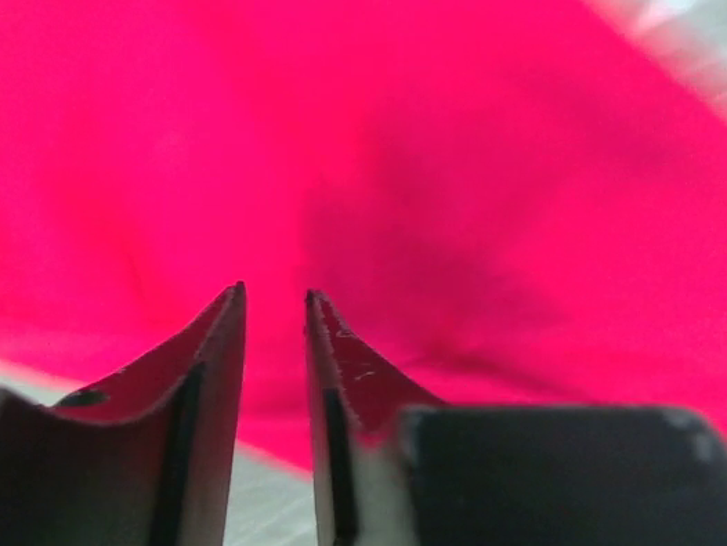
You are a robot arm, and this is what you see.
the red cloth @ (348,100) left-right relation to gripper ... right
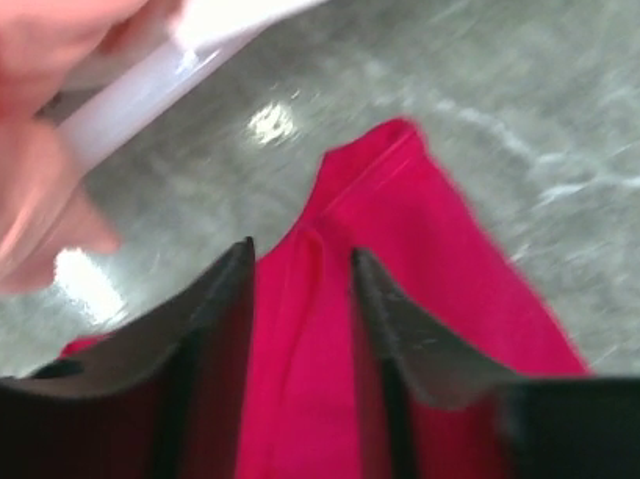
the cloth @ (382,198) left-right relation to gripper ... right
